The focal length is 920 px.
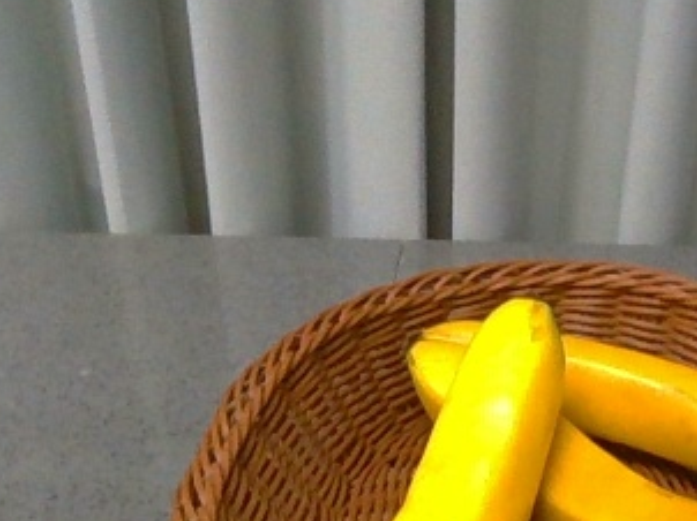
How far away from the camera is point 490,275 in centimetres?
43.5

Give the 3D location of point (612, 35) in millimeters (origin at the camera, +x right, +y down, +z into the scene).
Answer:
(175, -148, 620)

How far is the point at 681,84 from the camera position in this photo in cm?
60.7

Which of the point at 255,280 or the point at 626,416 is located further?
the point at 255,280

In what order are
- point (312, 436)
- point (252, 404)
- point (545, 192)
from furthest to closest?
1. point (545, 192)
2. point (312, 436)
3. point (252, 404)

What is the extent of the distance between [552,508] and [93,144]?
0.487 meters

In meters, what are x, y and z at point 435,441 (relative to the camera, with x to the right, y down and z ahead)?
(0.030, 0.062, 0.309)

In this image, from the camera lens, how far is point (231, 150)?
26.18 inches

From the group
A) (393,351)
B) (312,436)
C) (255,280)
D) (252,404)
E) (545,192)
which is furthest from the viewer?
(545,192)

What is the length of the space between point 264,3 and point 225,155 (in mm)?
105

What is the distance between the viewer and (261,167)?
675 millimetres

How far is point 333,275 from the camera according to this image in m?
0.609

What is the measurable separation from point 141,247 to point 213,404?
231mm

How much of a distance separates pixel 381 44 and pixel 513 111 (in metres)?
0.100

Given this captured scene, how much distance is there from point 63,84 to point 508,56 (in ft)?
1.038

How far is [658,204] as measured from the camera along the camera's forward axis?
25.41 inches

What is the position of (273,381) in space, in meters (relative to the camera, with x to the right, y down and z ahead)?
(-0.029, 0.047, 0.357)

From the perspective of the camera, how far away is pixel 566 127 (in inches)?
25.95

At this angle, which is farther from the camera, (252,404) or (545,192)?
(545,192)

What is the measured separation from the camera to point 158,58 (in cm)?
66.6

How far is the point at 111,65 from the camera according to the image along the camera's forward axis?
645 mm

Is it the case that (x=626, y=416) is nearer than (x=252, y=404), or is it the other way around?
(x=252, y=404)

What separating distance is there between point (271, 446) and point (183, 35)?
39.2 centimetres
